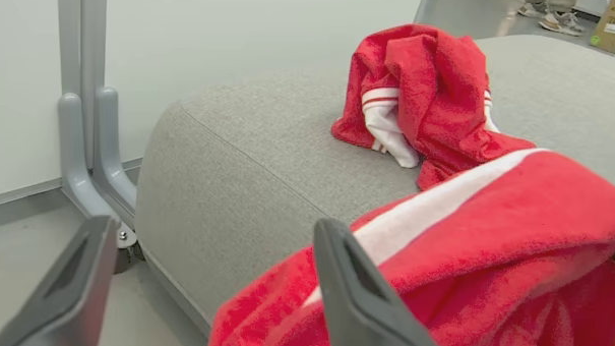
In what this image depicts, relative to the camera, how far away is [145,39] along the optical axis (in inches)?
32.72

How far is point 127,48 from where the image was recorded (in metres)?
0.811

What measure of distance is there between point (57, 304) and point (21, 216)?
0.879 meters

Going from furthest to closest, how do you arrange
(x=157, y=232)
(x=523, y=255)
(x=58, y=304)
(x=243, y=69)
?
(x=243, y=69), (x=157, y=232), (x=523, y=255), (x=58, y=304)

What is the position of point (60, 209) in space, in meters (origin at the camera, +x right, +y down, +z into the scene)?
(-0.455, 0.065, 0.857)

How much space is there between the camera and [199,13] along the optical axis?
89.7cm

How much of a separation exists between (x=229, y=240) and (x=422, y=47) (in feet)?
0.880

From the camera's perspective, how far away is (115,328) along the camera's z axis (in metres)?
0.671

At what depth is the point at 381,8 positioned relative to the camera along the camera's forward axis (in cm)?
135.3

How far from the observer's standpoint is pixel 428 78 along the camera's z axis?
501 mm

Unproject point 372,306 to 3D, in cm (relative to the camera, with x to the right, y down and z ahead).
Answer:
(1.1, 2.2, 8.5)

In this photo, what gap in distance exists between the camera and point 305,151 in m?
0.540

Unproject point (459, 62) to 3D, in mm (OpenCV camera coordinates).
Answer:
(133, -98, 488)

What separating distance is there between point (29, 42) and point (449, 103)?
1.886 feet

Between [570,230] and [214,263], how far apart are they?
43.6cm

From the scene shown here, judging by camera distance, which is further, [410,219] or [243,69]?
[243,69]

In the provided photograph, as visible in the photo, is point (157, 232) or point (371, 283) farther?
point (157, 232)

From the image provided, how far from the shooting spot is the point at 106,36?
0.769 metres

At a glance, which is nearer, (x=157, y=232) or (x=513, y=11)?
(x=157, y=232)

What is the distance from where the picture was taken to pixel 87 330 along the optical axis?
77 mm

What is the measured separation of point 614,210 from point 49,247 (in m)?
0.801

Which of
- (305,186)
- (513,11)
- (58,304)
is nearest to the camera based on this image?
(58,304)
